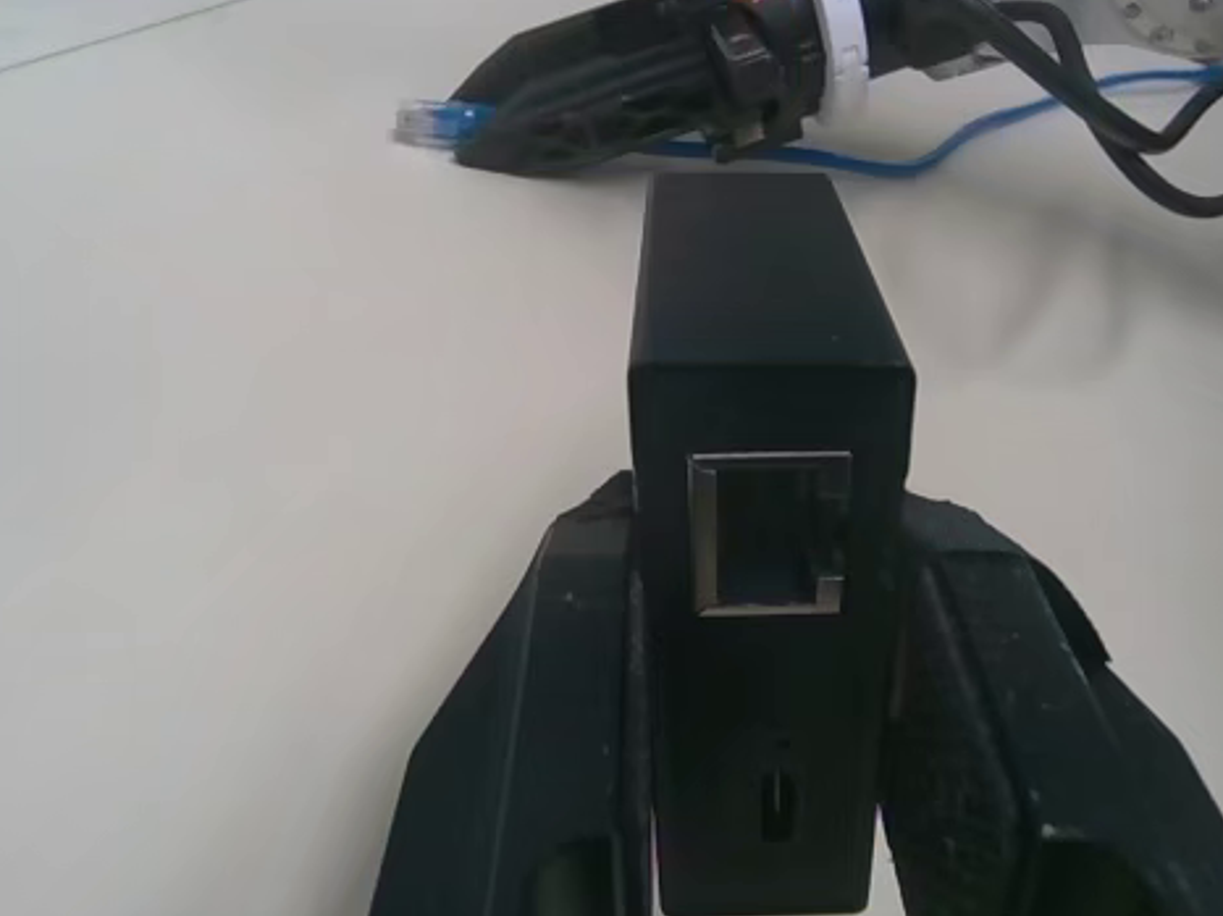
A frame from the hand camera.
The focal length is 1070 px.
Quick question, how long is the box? approximately 7.1 cm
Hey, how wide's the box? approximately 1.8 cm
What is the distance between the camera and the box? approximately 7.3 cm
